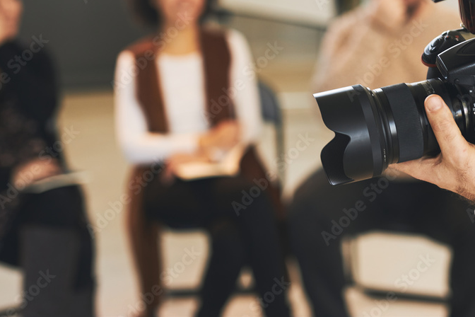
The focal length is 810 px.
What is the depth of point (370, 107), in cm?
73.1
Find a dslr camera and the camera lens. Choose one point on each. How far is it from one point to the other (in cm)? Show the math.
Dslr camera: at (449, 58), depth ~ 73.6 cm
Camera lens: at (382, 127), depth ~ 73.2 cm
Difference across the image ~ 8.7 cm
Depth difference = 73.6 - 73.2 = 0.4 cm
Distance = sqrt(difference across the image**2 + depth difference**2) = sqrt(8.7**2 + 0.4**2) = 8.7 cm
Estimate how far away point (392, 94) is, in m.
0.74
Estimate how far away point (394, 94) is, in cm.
74.0
